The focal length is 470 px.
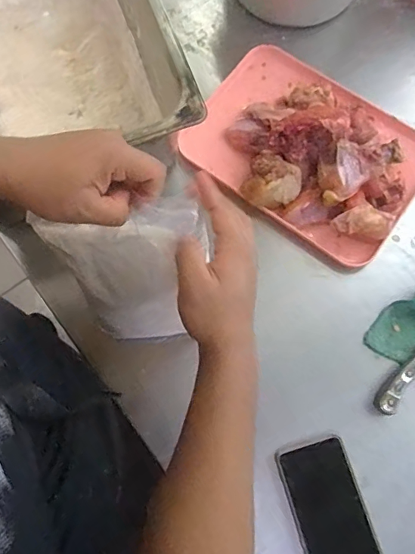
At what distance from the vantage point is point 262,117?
609 millimetres

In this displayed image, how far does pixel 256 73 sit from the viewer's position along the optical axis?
2.152ft

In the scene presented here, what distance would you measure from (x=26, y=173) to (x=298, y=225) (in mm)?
361

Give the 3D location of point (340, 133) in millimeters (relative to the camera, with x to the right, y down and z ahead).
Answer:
(163, -177, 571)

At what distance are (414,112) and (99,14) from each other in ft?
1.565

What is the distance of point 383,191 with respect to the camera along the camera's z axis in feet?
1.899

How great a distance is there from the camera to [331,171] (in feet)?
1.861

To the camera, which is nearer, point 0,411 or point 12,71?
point 0,411

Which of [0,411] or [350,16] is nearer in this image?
[0,411]

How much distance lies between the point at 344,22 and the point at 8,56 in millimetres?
493

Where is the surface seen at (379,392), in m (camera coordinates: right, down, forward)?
(0.202, 0.135, 0.556)

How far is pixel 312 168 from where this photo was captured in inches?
23.42

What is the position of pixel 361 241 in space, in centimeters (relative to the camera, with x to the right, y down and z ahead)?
(19.3, -4.6, 58.7)

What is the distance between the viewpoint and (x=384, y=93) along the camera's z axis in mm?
660

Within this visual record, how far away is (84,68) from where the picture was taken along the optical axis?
0.662 m

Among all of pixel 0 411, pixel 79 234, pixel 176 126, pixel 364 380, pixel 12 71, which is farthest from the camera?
pixel 12 71

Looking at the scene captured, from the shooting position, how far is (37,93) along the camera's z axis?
2.154ft

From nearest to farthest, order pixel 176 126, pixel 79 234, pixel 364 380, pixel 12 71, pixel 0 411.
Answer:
1. pixel 0 411
2. pixel 79 234
3. pixel 176 126
4. pixel 364 380
5. pixel 12 71

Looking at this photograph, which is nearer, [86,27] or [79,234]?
[79,234]

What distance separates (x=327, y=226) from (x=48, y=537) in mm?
444

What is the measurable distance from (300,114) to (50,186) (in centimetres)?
36.6

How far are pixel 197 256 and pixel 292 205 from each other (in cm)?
26.7

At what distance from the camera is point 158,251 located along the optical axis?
0.437 m
